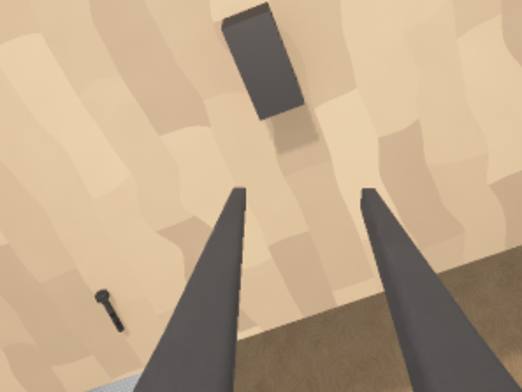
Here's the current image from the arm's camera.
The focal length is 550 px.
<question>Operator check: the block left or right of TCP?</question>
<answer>Left.</answer>
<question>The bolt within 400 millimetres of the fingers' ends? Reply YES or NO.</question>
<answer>YES.</answer>
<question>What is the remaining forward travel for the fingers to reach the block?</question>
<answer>108 millimetres.</answer>
